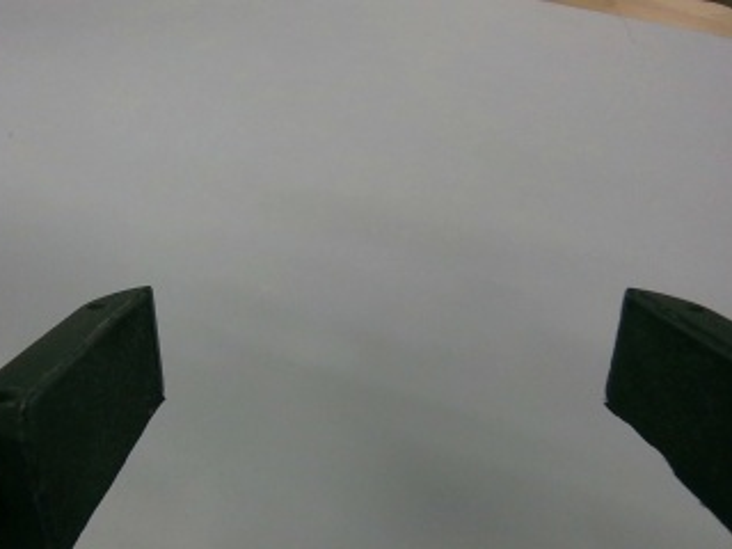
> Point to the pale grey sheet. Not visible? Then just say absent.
[348, 195]
